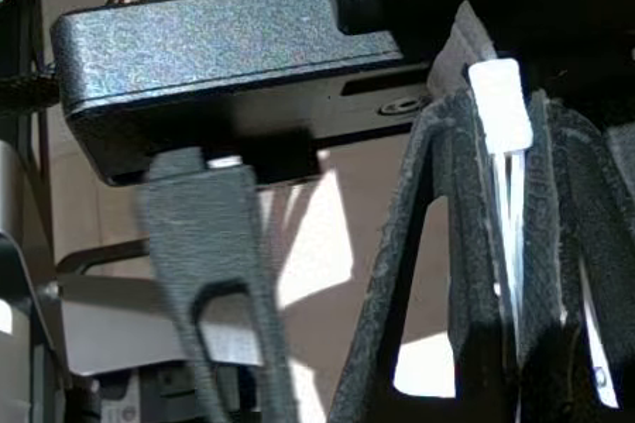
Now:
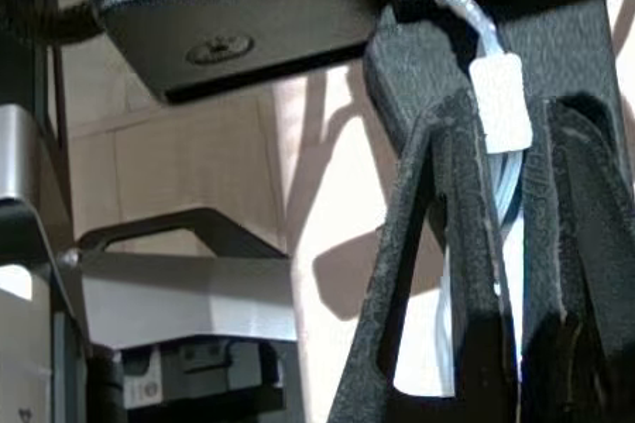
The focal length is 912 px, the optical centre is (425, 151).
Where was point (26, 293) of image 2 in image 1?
[5, 327]
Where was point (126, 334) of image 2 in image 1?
[104, 359]
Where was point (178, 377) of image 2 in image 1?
[156, 401]
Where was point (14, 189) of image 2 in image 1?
out of view
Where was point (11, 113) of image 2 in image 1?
out of view
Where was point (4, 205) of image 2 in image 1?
out of view
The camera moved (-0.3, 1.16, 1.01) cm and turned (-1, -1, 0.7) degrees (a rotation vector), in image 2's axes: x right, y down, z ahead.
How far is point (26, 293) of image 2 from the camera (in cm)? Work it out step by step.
In image 1: (5, 327)
Lens distortion: small
Corrected for the turn = (5, 327) rotated by (1, 1, -0.7) degrees = (28, 314)
Disparity in y = 314 - 293 = 21 px
Pixels from centre = 314 - 151 = 163 px
Depth = (focal length * move down - pixels from centre * move ahead) / disparity = (912 * 1.16 - 163 * 1.01) / 21 = (1057.92 - 164.63) / 21 = 893.29 / 21 = 42.5 cm
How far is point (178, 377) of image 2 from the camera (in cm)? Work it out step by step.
In image 1: (156, 401)
Lens distortion: small
Corrected for the turn = (156, 401) rotated by (1, 1, -0.7) degrees = (177, 386)
Disparity in y = 386 - 377 = 9 px, too small to triangulate
Depth by eye ~ 87.8 cm
